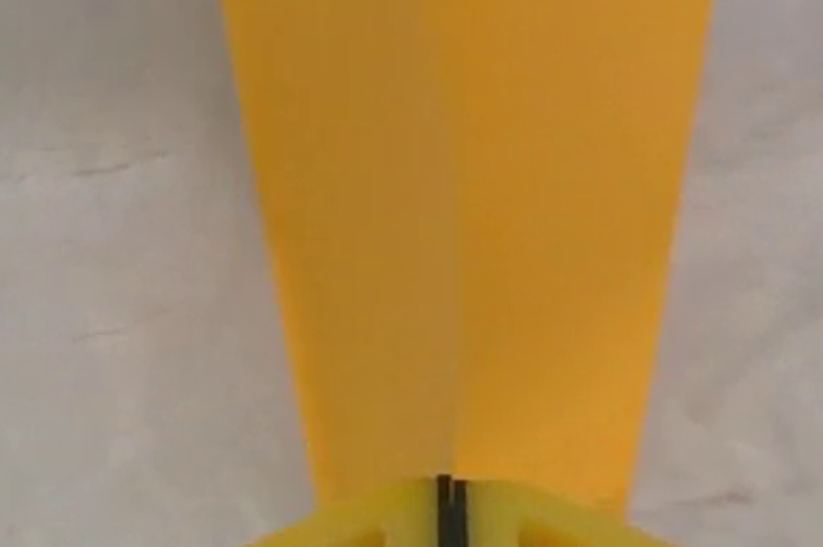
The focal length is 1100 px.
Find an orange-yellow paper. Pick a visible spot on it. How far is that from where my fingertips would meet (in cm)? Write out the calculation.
Where the fingertips would meet: at (456, 543), depth ~ 9.3 cm
Orange-yellow paper: at (467, 40), depth ~ 19.3 cm
Forward = object depth - fingertip depth = 19.3 - 9.3 = 10.0 cm
Right of the fingertips ~ 0.3 cm
Down from the fingertips ~ -5.1 cm
Total distance = sqrt(forward**2 + right**2 + down**2) = sqrt(10.0**2 + 0.3**2 + (-5.1)**2) = 11.2 cm
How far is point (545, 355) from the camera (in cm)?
19.2
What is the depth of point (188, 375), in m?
0.185
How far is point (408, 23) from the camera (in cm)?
19.1
